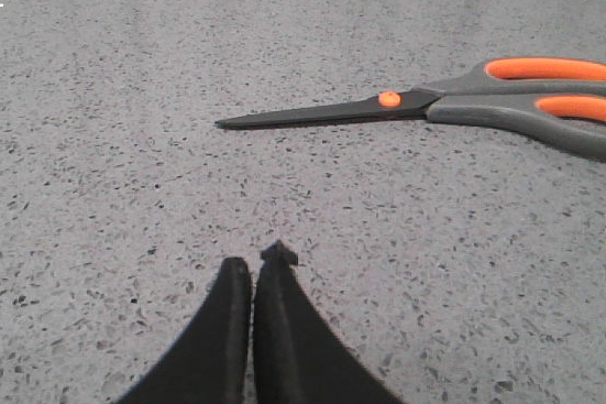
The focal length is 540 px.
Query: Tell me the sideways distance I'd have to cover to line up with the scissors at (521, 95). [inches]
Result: For the scissors at (521, 95): 5.0 inches to the right.
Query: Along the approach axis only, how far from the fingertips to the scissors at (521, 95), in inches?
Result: 5.8 inches.
